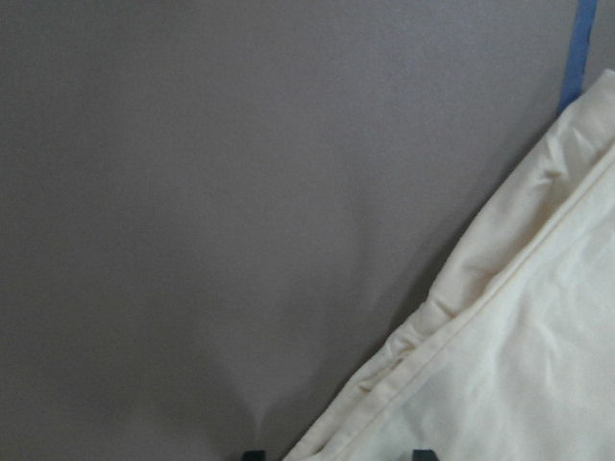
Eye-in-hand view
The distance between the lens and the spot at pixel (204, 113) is 15.3 cm.
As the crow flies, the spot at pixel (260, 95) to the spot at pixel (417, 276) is 8.7 cm.
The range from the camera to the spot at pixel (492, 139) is 17.7 cm.
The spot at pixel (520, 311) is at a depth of 15.8 cm.
